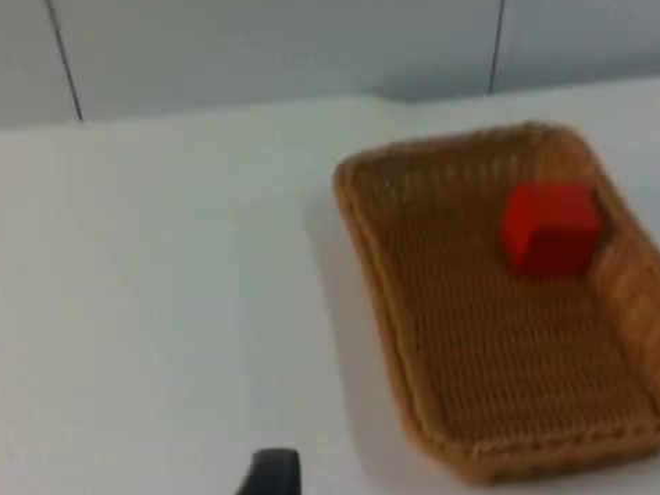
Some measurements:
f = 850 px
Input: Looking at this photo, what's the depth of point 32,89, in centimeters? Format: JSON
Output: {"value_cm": 79}
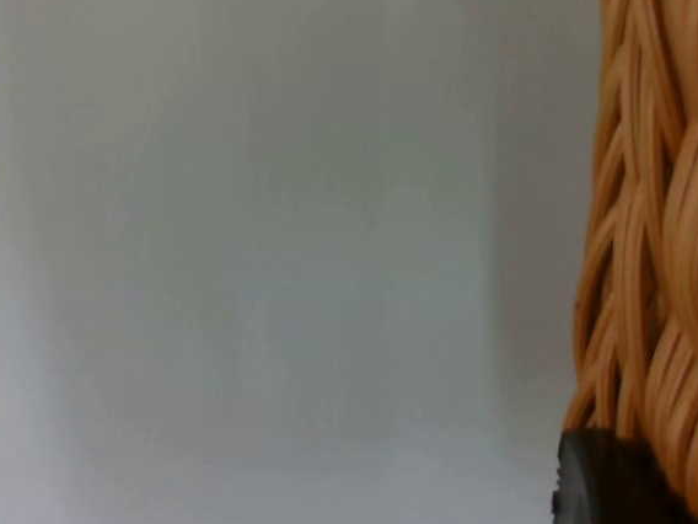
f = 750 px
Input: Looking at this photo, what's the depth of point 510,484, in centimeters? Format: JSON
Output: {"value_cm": 28}
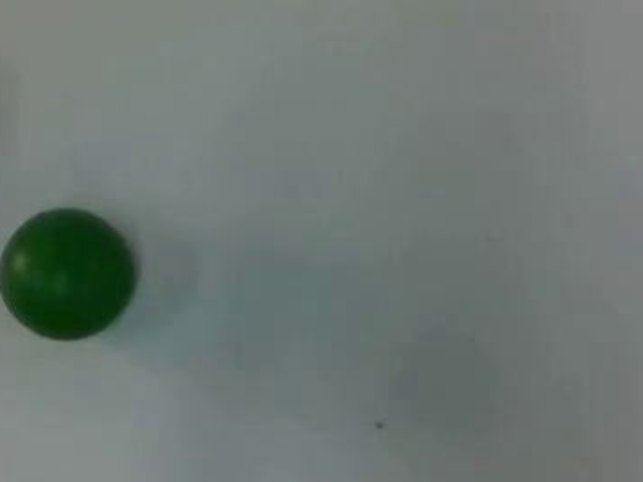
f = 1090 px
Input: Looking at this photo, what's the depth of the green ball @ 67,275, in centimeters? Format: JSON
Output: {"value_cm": 35}
